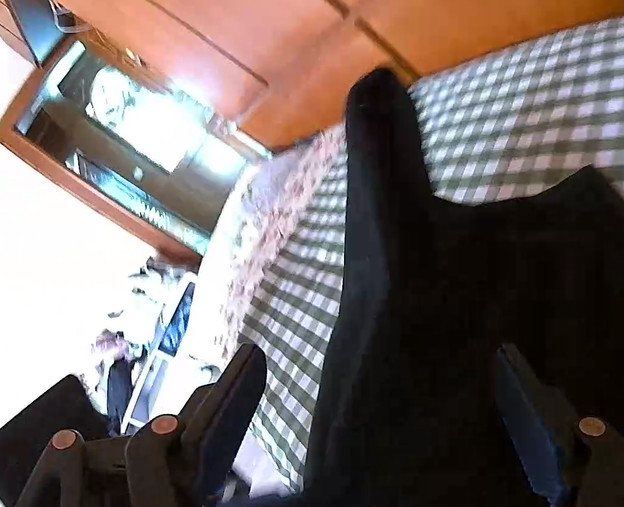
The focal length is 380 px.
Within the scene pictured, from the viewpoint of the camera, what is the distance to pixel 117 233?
1824 mm

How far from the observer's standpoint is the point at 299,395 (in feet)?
1.26

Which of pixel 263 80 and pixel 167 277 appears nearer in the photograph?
pixel 263 80

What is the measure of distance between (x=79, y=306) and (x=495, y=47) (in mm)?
2216

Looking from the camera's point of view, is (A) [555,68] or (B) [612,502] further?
(A) [555,68]

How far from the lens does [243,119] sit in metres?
0.89

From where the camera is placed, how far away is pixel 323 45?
1.788 feet

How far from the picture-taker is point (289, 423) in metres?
0.37

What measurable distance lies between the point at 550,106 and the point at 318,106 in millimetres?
520

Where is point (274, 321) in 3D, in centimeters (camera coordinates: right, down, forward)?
(-5.3, 9.4, 50.7)

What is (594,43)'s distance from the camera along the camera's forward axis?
245 millimetres

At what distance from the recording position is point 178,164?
2.48m

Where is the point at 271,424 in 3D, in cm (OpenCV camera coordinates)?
(-5.3, 19.6, 39.9)

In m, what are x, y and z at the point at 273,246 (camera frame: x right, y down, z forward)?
(-0.067, -0.012, 0.641)

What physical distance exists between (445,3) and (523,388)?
0.46 meters

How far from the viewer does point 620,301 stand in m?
0.14

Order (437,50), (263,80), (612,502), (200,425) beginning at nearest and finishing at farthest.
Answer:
(612,502)
(200,425)
(437,50)
(263,80)

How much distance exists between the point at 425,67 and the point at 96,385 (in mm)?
2023

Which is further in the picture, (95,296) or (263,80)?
(95,296)

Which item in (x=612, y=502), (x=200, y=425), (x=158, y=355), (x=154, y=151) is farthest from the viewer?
(x=154, y=151)

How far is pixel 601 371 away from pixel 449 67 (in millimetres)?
461

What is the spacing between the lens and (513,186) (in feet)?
0.86
